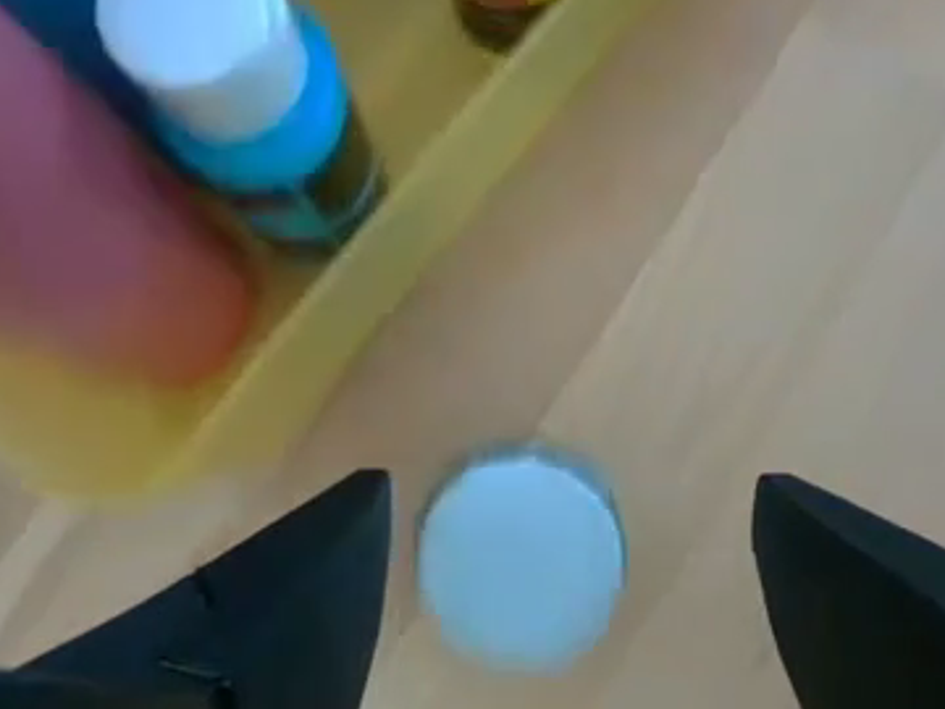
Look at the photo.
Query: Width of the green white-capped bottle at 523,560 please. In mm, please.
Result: Just about 27 millimetres.
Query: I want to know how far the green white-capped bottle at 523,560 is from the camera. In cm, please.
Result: It's 10.9 centimetres away.
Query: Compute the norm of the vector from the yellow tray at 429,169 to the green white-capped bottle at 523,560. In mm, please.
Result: ~78 millimetres
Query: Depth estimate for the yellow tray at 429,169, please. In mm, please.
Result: I'd estimate 156 millimetres.
